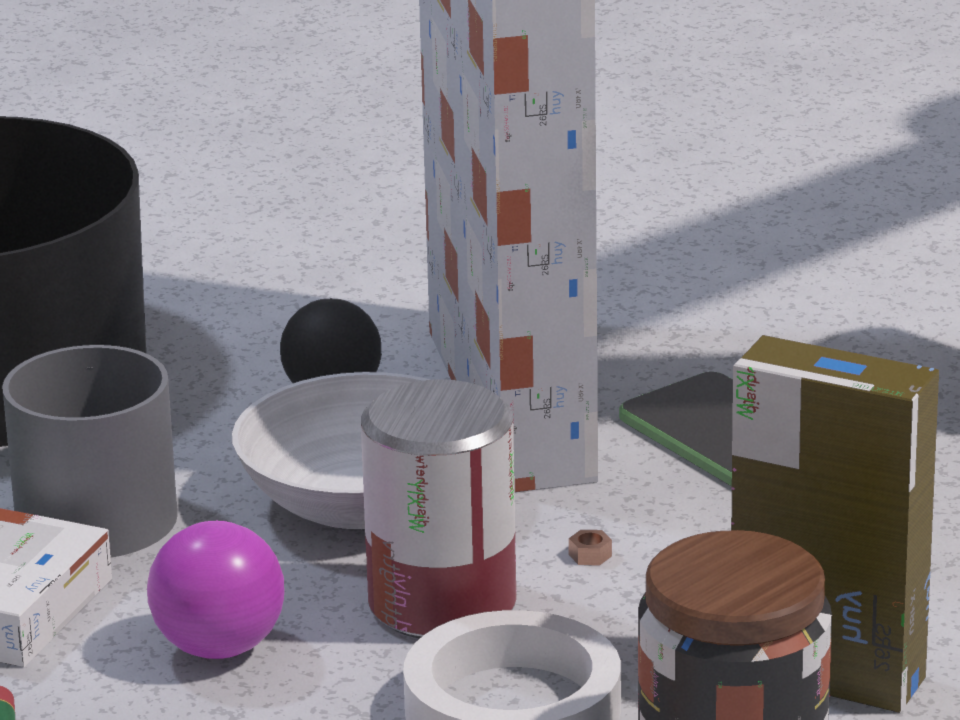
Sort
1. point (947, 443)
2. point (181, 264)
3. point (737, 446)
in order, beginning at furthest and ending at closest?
point (181, 264), point (947, 443), point (737, 446)

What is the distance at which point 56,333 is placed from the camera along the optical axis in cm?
187.2

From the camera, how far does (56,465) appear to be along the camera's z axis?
1753mm

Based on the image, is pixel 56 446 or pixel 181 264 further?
pixel 181 264

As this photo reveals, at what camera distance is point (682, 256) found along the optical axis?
6.847ft

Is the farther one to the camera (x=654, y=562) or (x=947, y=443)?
(x=947, y=443)

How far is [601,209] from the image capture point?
2.15 metres

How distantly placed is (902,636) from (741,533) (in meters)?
0.10

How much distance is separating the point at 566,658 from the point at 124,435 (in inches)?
10.29

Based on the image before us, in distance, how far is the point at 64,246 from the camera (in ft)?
6.08

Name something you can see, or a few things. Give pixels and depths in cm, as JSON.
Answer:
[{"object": "jar", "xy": [734, 631], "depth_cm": 149.8}]

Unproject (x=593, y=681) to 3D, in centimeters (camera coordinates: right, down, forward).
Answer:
(5.3, 15.0, 161.5)

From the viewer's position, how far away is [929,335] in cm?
198.5

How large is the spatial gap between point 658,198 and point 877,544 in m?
0.60

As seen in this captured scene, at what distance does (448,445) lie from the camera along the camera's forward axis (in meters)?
1.65

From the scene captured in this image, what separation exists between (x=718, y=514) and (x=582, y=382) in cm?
9.9

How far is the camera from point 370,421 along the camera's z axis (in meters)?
1.67

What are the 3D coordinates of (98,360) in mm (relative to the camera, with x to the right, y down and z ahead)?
(-200, 0, 1815)
